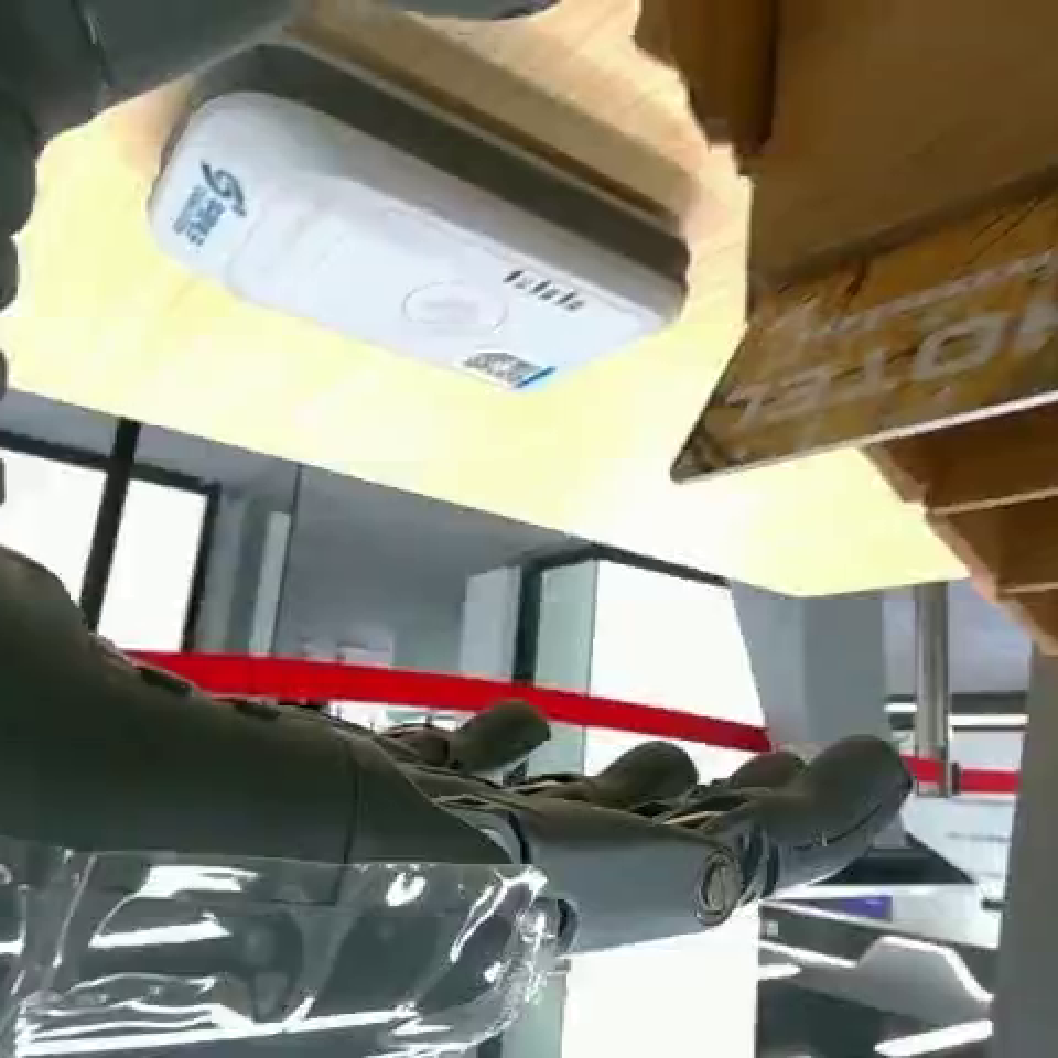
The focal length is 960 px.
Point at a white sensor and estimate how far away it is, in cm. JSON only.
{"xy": [411, 243], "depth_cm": 22.9}
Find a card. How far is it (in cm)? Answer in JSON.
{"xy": [929, 320], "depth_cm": 10.2}
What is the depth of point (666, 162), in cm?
24.1
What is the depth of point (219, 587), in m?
3.117
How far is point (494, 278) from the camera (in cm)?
24.4
